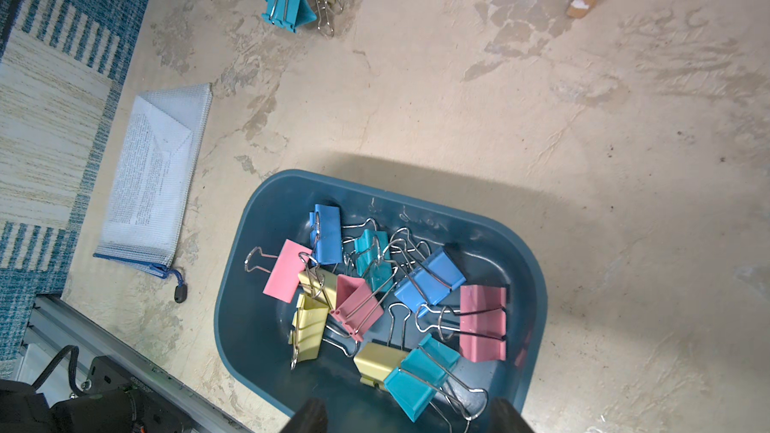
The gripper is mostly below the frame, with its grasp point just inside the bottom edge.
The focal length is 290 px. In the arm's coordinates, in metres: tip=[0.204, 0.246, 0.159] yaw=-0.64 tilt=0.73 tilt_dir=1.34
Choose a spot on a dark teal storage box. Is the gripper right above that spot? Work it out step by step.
Dark teal storage box: pixel (538, 288)
Where the gripper would land: (466, 361)
Offset right in the picture ≈ 0.049 m
Offset up in the picture ≈ 0.045 m
Picture right, in the arm's axes = (cos(yaw), sin(yaw)) = (cos(-0.64), sin(-0.64)) = (0.802, -0.597)
Picture up, in the arm's axes = (-sin(yaw), cos(yaw)) = (0.597, 0.802)
Move = offset right · picture right + offset up · picture up = 0.049 · (0.802, -0.597) + 0.045 · (0.597, 0.802) = (0.066, 0.007) m
New position = tip + move = (0.204, 0.246) + (0.066, 0.007) = (0.270, 0.253) m
Distance to move = √(0.066² + 0.007²) = 0.066 m
Lined up (within 0.02 m)? 0.066 ≥ 0.02, so no
